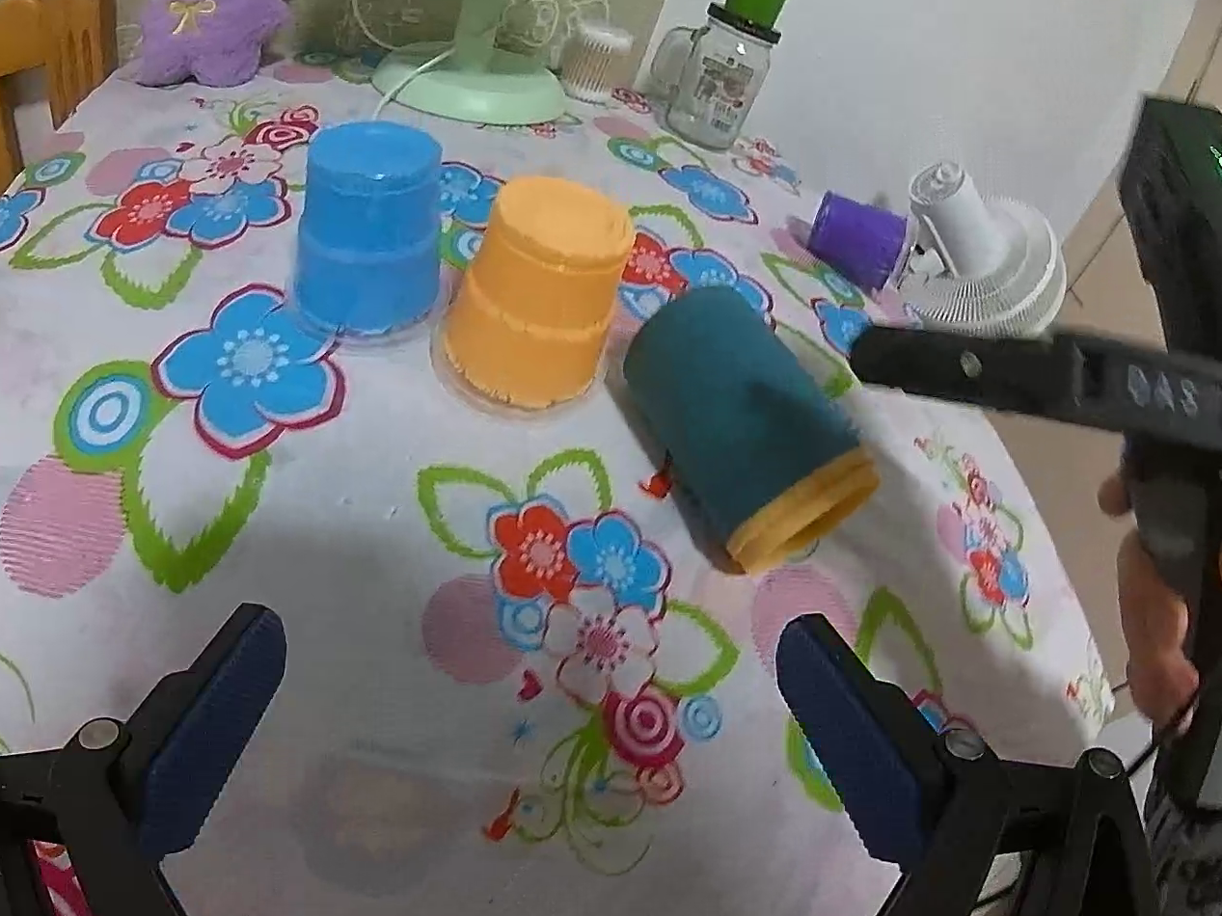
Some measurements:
Which side of the purple plush is the midpoint between the orange cup and the purple plush, right or left?
a) right
b) left
a
To push the purple plush aside, should the gripper travel along the left or right part of the frame?
a) left
b) right
a
Scanning the image like a line of English text, which would you come to first, the white fan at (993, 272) or the orange cup?
a) the white fan
b) the orange cup
b
If the two objects were actually the same size, which would look smaller in the image, the purple plush or the white fan?
a) the purple plush
b) the white fan
b
A laser rangefinder at the camera fires one pulse that strikes both the orange cup and the white fan. Does the reflection off the orange cup come back later?
a) yes
b) no
b
Would the lens need a longer focus distance for the orange cup than for the purple plush?
a) yes
b) no
b
